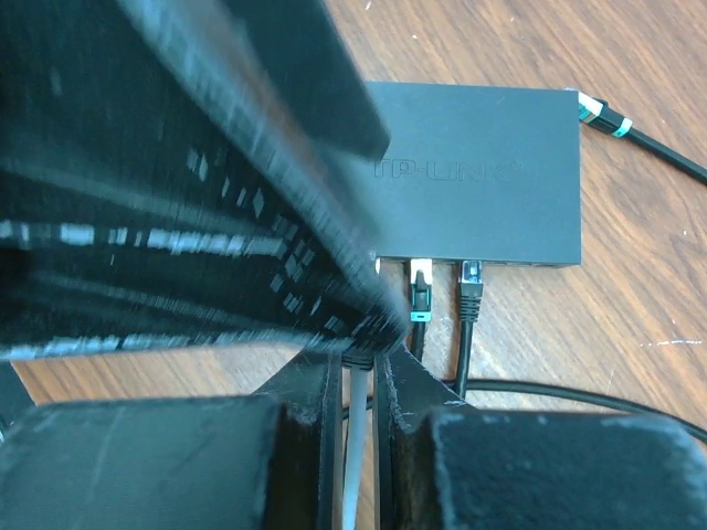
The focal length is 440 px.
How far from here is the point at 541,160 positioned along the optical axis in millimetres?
240

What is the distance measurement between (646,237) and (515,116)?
112mm

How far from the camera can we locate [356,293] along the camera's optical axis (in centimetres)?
8.0

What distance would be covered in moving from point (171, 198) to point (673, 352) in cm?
29.4

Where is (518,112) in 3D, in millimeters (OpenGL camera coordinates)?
(88, 90, -242)

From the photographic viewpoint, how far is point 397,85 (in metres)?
0.242

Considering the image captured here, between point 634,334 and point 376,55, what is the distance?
0.232 meters

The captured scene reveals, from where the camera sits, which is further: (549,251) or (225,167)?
(549,251)

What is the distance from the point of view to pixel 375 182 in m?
0.238

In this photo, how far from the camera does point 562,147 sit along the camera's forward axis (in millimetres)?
241

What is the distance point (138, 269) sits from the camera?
72mm

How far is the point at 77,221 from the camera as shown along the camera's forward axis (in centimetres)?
5.9

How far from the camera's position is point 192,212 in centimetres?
6.5

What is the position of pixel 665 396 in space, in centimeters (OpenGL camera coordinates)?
(17.9, -7.4, -25.4)

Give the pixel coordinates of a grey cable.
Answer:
(354, 453)

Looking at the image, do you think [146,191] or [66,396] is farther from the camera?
[66,396]

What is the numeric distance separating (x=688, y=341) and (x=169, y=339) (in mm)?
294

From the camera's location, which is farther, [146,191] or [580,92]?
[580,92]
